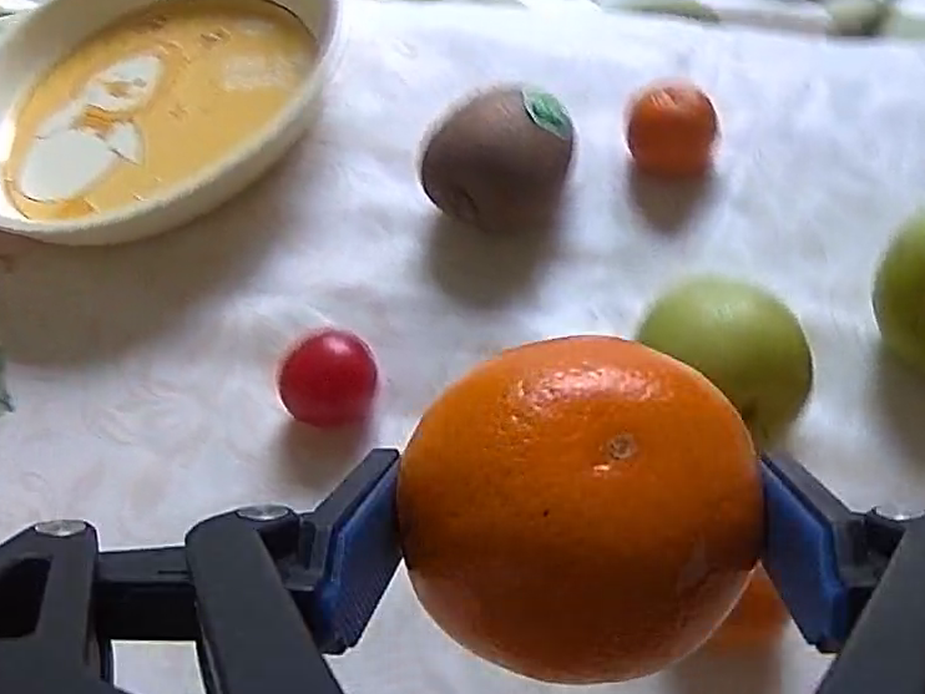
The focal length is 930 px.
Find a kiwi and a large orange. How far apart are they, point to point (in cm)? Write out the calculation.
Kiwi: at (498, 157), depth ≈ 31.5 cm
Large orange: at (579, 506), depth ≈ 11.0 cm
Gap across the image ≈ 6.8 cm
Depth gap = 31.5 − 11.0 = 20.5 cm
Total distance = √(gap across the image² + depth gap²) = √(6.8² + 20.5²) = 21.6 cm
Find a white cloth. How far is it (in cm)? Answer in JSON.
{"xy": [813, 82], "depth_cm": 38.1}
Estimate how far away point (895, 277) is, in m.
0.277
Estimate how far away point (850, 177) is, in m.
0.345
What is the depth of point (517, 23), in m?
0.422
